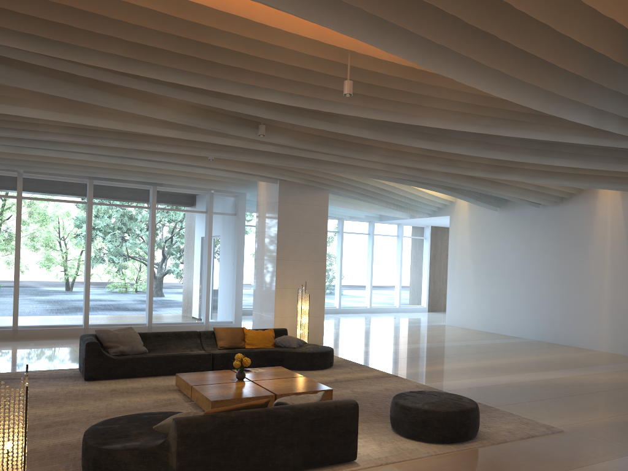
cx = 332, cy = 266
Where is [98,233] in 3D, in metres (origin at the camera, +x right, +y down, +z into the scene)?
(-5.36, -0.75, 12.44)

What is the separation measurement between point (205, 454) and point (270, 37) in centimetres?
367

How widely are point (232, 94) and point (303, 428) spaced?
365 centimetres

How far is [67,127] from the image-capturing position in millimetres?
7890

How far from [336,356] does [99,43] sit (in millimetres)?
7355

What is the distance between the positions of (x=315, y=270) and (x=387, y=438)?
681 centimetres

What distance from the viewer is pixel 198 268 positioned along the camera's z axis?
13.6 metres

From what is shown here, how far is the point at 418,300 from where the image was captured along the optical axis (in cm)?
2211

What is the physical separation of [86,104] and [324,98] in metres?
3.17

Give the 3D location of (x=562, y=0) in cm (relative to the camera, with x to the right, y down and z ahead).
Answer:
(182, -212, 432)

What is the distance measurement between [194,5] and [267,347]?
6100mm

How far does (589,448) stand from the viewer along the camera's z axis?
572 cm

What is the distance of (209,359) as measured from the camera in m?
8.68

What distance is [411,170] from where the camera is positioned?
9.89 meters

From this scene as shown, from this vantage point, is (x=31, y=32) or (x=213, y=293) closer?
(x=31, y=32)

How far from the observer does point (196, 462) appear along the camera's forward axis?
4226 millimetres

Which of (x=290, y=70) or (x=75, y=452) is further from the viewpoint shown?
(x=290, y=70)

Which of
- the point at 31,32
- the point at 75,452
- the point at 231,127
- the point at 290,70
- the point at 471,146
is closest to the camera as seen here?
the point at 31,32

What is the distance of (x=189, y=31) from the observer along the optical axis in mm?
4726

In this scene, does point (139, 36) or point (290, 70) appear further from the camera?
point (290, 70)

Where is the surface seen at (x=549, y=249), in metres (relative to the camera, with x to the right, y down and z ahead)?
(5.63, -0.44, 14.16)

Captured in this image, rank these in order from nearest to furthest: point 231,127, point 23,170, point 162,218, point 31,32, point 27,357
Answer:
point 31,32, point 231,127, point 27,357, point 23,170, point 162,218

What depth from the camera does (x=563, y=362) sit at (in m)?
11.1
